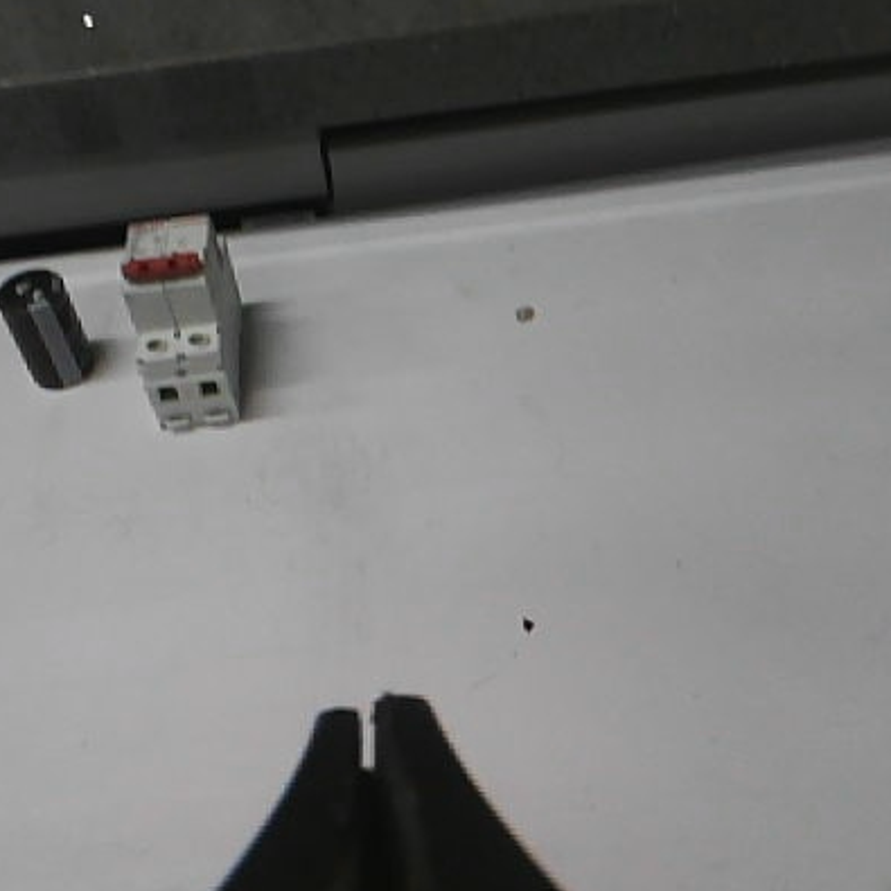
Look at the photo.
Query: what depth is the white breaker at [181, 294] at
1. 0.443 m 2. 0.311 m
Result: 1.
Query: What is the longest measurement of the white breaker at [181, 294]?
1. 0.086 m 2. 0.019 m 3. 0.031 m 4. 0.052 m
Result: 1.
